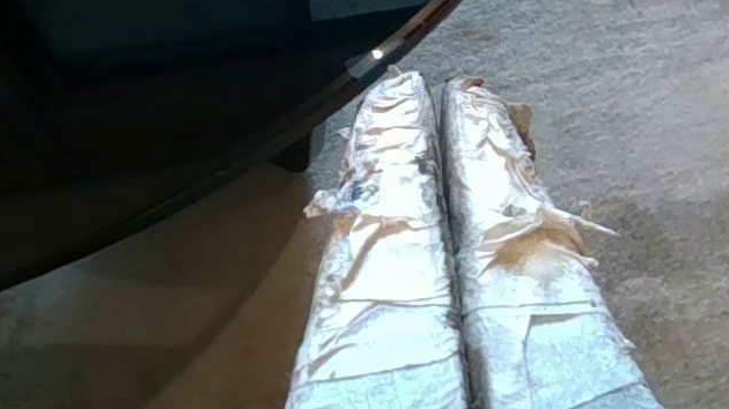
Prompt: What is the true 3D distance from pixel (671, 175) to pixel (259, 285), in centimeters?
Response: Approx. 43.7 cm

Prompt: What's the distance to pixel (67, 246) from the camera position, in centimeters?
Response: Approx. 28.6 cm

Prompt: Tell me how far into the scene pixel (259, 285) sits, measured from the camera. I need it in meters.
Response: Approx. 0.730 m

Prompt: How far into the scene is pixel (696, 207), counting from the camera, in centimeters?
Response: Approx. 75.3 cm

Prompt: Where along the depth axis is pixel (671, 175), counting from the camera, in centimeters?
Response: Approx. 76.9 cm

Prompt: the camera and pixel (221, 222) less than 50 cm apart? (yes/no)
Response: No

